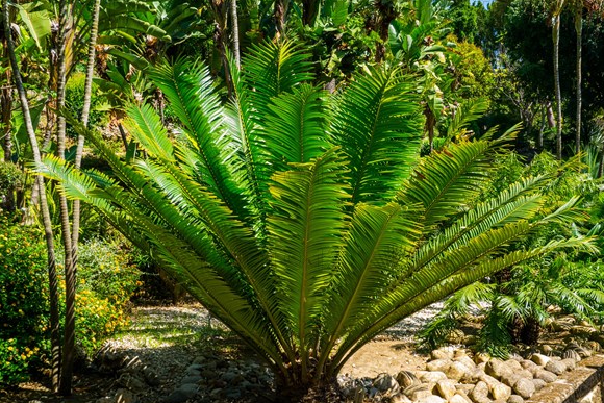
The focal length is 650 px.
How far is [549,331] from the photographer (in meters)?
8.75

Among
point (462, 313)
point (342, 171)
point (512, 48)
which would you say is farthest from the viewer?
point (512, 48)

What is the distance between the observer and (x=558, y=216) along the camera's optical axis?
5188 millimetres

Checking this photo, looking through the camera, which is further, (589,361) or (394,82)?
(589,361)

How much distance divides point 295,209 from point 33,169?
2.21m

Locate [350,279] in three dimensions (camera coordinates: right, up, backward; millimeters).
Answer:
(327, -527, -4396)

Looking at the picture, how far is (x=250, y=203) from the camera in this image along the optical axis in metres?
5.02

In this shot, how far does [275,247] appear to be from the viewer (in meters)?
4.27

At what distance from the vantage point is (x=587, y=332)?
8401 millimetres

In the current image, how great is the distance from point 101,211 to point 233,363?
2.44m

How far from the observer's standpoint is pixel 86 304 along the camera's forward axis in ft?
21.1

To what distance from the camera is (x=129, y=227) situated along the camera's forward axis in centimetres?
473

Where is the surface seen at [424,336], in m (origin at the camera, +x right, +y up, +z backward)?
(1.32, -1.47, -7.05)

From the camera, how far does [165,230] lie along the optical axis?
424 centimetres

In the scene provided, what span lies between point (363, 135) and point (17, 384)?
387 centimetres

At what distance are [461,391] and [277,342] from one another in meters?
2.02

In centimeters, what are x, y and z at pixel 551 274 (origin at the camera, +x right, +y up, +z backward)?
(286, -83, -745)

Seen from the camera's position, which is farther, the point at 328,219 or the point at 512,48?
the point at 512,48

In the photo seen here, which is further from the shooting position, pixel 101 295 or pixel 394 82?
pixel 101 295

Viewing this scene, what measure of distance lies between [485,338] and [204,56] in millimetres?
16485

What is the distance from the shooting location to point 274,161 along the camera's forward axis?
4.80 meters

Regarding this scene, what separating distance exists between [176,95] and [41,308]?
106 inches

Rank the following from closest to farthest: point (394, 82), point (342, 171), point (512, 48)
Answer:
1. point (342, 171)
2. point (394, 82)
3. point (512, 48)
